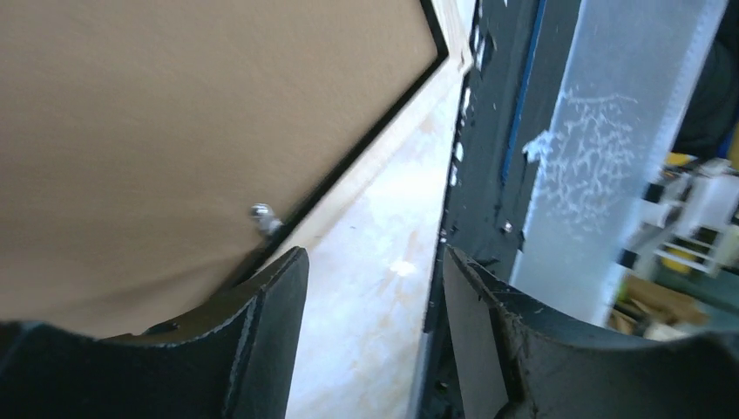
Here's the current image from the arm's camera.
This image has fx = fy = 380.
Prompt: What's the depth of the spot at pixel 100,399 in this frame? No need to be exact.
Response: 4 centimeters

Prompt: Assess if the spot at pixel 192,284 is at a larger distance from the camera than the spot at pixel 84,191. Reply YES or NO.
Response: YES

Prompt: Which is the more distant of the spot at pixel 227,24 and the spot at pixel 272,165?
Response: The spot at pixel 272,165

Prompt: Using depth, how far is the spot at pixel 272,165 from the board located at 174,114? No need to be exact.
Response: 4 centimeters

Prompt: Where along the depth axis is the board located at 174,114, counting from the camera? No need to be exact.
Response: 12 centimeters

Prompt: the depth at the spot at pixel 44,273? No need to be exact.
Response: 11 centimeters

